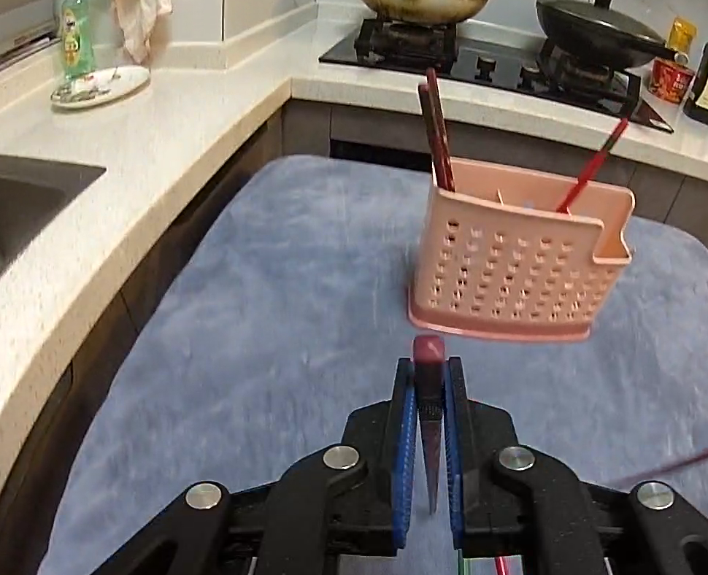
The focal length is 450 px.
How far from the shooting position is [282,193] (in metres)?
0.556

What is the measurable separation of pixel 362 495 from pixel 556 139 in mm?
785

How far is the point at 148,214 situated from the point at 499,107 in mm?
585

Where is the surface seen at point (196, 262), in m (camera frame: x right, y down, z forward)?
(-0.168, -0.024, 0.457)

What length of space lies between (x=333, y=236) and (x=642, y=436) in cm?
37.8

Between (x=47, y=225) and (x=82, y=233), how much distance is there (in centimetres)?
5.7

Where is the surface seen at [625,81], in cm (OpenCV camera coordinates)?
(65.5, -50.8, 87.3)

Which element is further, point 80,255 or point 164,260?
point 164,260

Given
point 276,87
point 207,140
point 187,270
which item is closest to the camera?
point 187,270

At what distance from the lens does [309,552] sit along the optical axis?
54 mm

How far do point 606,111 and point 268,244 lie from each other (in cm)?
71.2

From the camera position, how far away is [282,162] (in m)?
0.616

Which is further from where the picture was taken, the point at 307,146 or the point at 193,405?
the point at 307,146

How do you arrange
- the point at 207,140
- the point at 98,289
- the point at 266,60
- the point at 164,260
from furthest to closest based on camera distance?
the point at 266,60
the point at 207,140
the point at 164,260
the point at 98,289

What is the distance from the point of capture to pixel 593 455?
1.029ft

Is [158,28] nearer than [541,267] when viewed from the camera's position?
No

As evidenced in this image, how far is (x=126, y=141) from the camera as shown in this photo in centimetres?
53.4

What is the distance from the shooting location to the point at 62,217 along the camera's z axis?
40.7 cm

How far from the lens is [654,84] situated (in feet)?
3.077

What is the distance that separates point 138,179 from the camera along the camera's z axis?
1.525 ft

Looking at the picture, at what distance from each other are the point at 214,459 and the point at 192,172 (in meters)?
0.331

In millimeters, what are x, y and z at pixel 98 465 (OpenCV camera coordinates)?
(-202, 138, 287)

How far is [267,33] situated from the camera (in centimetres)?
86.8
